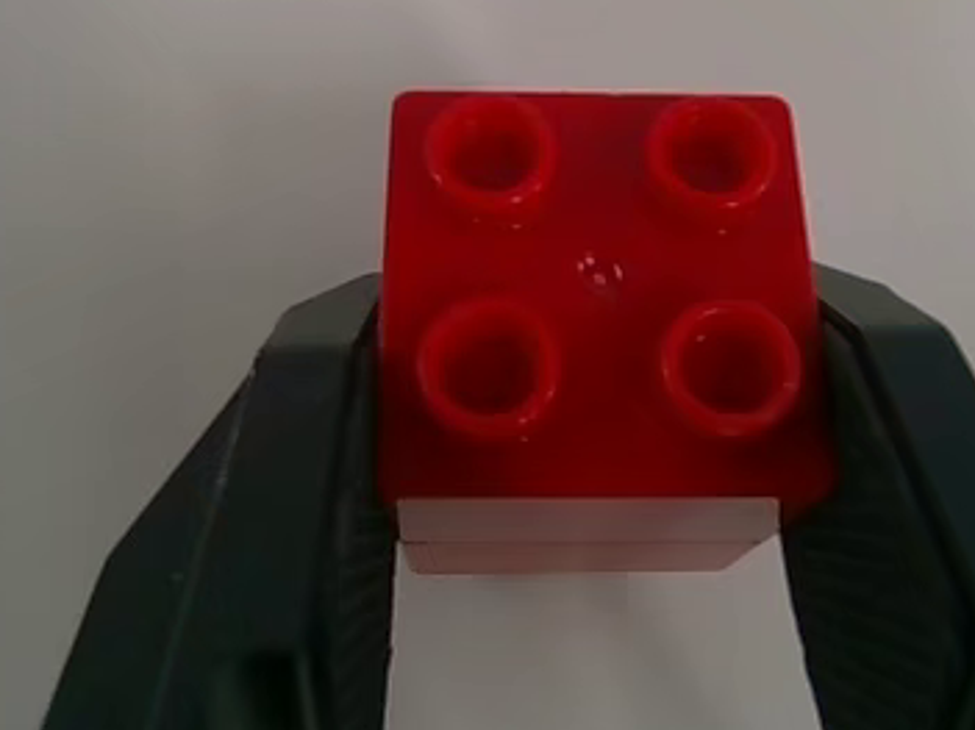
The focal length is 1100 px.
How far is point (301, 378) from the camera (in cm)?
7.0
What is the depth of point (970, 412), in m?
0.067
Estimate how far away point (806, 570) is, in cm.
7.9
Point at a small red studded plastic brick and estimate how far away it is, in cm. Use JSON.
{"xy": [595, 328], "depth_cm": 7.8}
